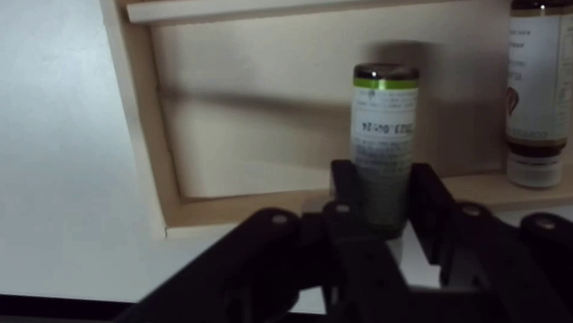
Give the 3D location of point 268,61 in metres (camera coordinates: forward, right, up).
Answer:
(0.186, -0.008, 0.042)

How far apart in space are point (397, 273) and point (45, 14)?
171mm

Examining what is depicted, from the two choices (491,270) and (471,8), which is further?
(471,8)

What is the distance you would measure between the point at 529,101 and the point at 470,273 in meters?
0.101

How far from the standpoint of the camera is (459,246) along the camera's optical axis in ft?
0.371

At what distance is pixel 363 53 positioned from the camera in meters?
0.184

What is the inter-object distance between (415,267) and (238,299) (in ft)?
0.469

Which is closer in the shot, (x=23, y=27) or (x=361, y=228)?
(x=361, y=228)

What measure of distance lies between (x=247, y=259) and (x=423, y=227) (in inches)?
2.77

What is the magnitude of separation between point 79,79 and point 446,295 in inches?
6.63

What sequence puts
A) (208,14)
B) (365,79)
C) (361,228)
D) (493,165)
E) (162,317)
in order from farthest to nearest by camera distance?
(493,165) > (208,14) > (365,79) > (361,228) > (162,317)

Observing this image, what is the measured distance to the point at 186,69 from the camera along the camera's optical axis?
0.186 metres

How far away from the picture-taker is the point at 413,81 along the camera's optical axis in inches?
5.94

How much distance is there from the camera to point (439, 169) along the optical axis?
0.201 m

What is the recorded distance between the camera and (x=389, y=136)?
0.153 metres

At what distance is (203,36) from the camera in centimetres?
18.2

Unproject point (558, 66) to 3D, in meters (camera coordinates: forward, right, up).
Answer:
(0.165, 0.106, 0.037)

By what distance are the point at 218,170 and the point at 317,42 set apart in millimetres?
73

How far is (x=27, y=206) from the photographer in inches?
8.29

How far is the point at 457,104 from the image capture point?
0.628 feet

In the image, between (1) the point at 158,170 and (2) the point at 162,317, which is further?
(1) the point at 158,170

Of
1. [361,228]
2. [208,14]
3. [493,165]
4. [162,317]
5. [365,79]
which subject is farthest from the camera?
[493,165]

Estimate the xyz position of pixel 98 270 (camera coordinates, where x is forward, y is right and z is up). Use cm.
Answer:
(22.3, -9.3, -5.4)
